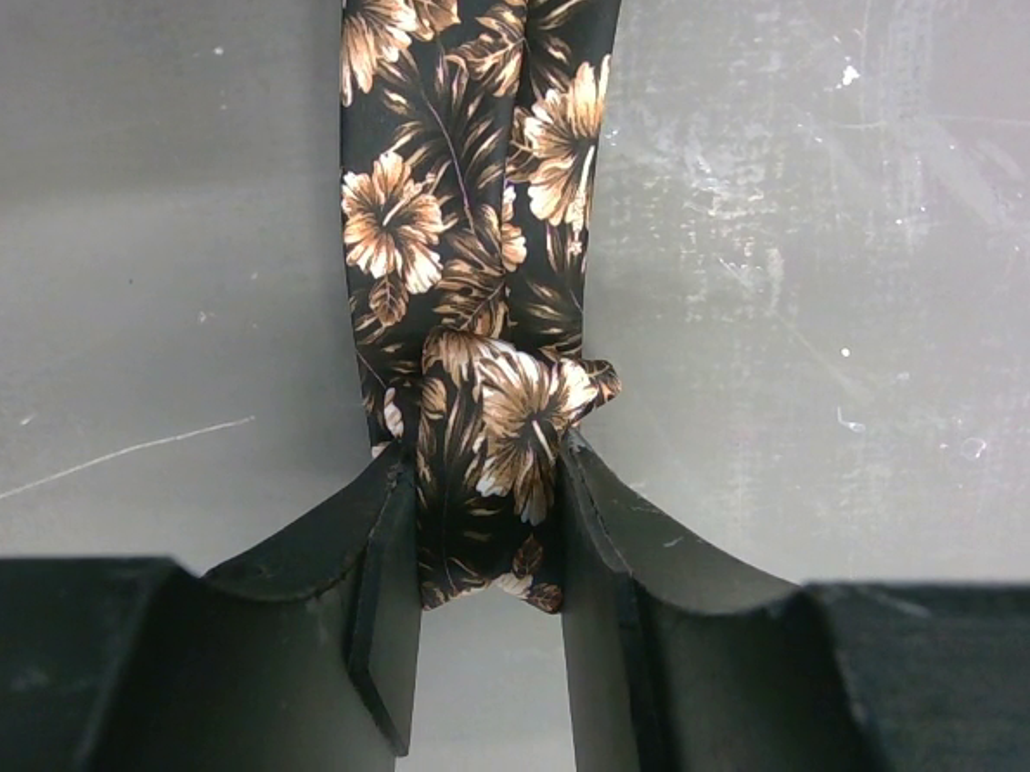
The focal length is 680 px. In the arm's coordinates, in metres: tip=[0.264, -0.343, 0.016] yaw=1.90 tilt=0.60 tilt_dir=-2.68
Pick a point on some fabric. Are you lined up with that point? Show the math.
Fabric: at (475, 40)
Going straight down, the gripper lands at: (491, 444)
Gap right in the image ≈ -0.002 m
Gap up in the image ≈ 0.081 m
Image right, in the arm's axes = (cos(yaw), sin(yaw)) = (cos(1.90), sin(1.90)) = (-0.323, 0.946)
Image up, in the arm's axes = (-sin(yaw), cos(yaw)) = (-0.946, -0.323)
Move = gap right · image right + gap up · image up = -0.002 · (-0.323, 0.946) + 0.081 · (-0.946, -0.323) = (-0.076, -0.028) m
Target = tip + move = (0.264, -0.343) + (-0.076, -0.028) = (0.188, -0.371) m
Distance to move = √((-0.076)² + (-0.028)²) = 0.081 m
Lined up (within 0.02 m)? 0.081 ≥ 0.02, so no
